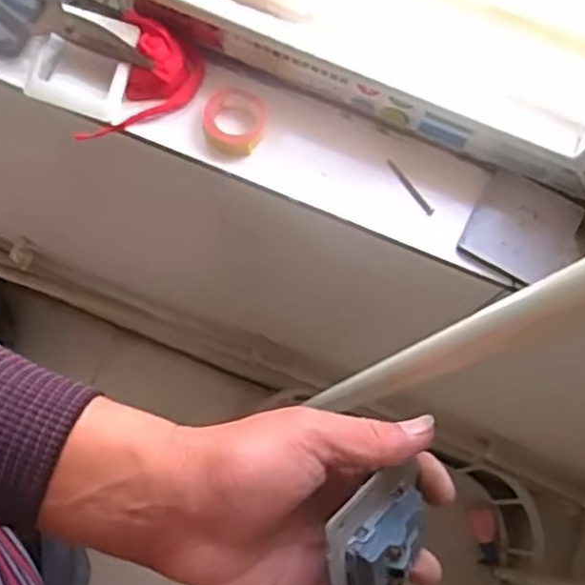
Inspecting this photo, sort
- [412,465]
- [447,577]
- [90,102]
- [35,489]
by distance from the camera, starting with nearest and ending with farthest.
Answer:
[35,489] → [412,465] → [90,102] → [447,577]

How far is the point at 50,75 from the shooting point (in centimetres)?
64.2

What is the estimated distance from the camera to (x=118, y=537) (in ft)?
1.02

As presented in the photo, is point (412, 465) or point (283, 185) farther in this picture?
point (283, 185)

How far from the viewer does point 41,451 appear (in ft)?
1.01

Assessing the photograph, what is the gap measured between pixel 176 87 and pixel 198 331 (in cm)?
55.6

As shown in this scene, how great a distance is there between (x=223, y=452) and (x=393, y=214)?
0.37 meters

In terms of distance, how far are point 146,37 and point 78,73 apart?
0.261 feet

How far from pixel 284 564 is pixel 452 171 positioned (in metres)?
0.43

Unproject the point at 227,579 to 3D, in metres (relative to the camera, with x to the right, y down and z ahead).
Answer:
(-0.030, 0.133, 0.320)

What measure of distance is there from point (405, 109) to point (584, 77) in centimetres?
15.5

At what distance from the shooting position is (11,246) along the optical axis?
116.6cm

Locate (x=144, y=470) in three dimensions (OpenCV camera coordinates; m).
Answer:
(-0.066, 0.079, 0.306)

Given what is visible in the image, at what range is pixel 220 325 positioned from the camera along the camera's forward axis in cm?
111.6

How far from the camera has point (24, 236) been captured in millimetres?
1154

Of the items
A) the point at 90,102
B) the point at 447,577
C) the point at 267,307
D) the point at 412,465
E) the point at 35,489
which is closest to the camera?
the point at 35,489

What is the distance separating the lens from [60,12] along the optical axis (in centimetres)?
61.6

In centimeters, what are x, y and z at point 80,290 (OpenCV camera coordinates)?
(-35.7, -0.4, 116.8)

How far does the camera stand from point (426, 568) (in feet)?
1.26

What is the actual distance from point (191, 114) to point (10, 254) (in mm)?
665

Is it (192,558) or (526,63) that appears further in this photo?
(526,63)

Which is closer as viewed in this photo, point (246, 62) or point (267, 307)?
point (246, 62)

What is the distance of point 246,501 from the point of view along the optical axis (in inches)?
11.89
